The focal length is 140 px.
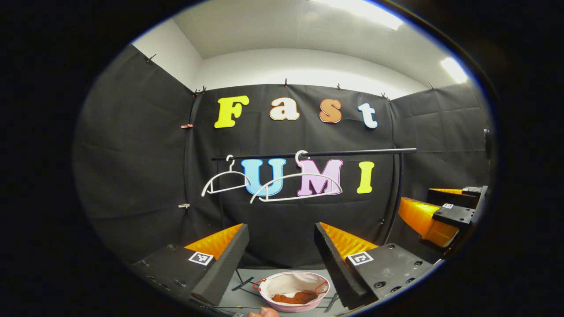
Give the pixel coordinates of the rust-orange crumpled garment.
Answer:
[294, 297]

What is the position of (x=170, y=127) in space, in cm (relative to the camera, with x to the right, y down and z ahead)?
(-86.6, -28.8, 81.8)

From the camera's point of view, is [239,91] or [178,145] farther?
[239,91]

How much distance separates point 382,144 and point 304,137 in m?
0.700

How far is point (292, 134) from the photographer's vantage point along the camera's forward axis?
106.7cm

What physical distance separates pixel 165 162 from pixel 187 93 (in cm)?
77.8

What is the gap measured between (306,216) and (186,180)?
101.3 cm

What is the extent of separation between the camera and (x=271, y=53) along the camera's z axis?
4.001ft

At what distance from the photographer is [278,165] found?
102.5 cm

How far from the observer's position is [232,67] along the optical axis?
1199mm

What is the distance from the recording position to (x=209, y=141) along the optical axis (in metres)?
1.042

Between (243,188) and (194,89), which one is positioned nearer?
(243,188)

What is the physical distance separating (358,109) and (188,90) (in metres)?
1.588

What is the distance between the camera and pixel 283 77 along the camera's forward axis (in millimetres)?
1168

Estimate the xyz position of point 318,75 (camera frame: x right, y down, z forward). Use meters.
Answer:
(0.371, -0.974, 1.164)

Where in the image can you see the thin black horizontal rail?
(352, 153)

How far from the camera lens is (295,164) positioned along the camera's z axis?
1.028 meters

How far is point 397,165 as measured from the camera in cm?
95.8
